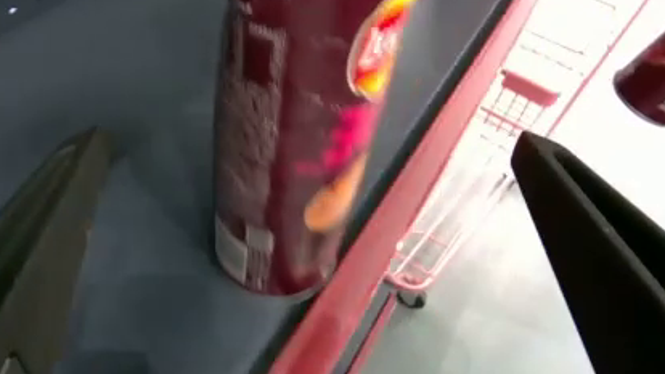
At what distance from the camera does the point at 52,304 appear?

9.2 cm.

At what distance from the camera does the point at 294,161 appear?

20.3 cm.

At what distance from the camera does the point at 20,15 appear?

37.2 cm.

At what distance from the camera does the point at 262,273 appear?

26.5 cm.

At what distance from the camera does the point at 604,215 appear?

10.2 cm.

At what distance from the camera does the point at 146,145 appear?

33.0 cm.

